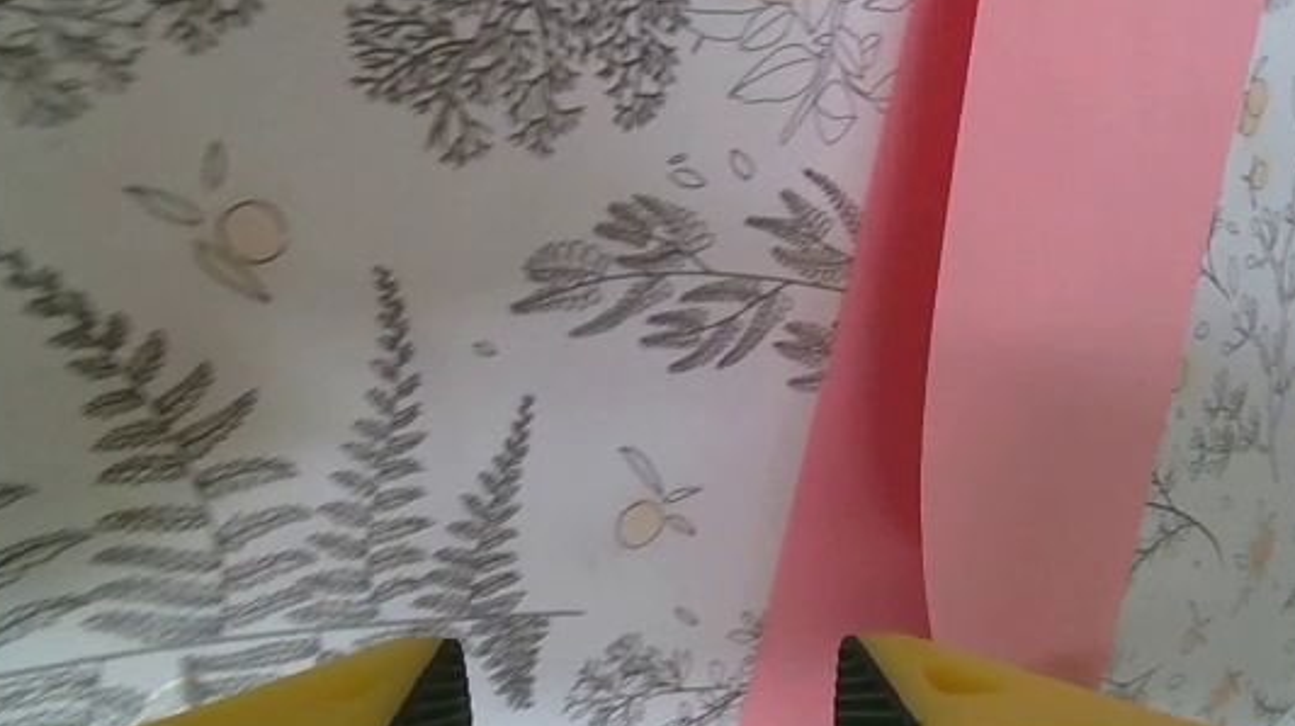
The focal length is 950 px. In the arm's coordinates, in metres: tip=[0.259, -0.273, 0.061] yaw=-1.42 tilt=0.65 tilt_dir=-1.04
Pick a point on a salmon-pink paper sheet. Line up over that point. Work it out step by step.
Salmon-pink paper sheet: at (1089, 10)
Where the gripper would land: (457, 517)
Offset right in the picture ≈ 0.134 m
Offset up in the picture ≈ 0.072 m
Picture right, in the arm's axes = (cos(yaw), sin(yaw)) = (cos(-1.42), sin(-1.42)) = (0.150, -0.989)
Picture up, in the arm's axes = (-sin(yaw), cos(yaw)) = (0.989, 0.150)
Move = offset right × picture right + offset up × picture up = 0.134 × (0.150, -0.989) + 0.072 × (0.989, 0.150) = (0.091, -0.122) m
New position = tip + move = (0.259, -0.273) + (0.091, -0.122) = (0.350, -0.395) m
Length of the move = √(0.091² + (-0.122)²) = 0.152 m
Lined up to begin with (within 0.02 m)? 0.152 ≥ 0.02, so no
